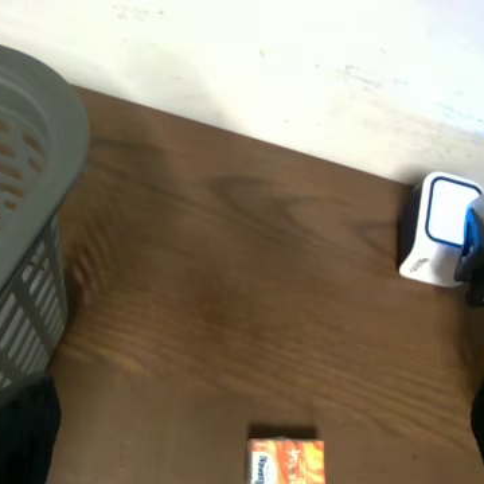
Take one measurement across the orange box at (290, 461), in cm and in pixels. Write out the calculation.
True span: about 6.9 cm
Edges: (250, 461), (323, 461)
Apparent span = 323 - 250 = 73 px
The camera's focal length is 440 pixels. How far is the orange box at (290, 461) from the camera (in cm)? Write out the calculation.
Distance = focal length * true span / apparent span = 440 * 6.9 / 73 = 41.6 cm
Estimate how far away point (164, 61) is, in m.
0.553
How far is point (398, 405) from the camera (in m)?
0.484
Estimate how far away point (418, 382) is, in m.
0.502
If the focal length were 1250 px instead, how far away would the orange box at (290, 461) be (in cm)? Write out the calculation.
Distance = focal length * true span / apparent span = 1250 * 6.9 / 73 = 118.2 cm
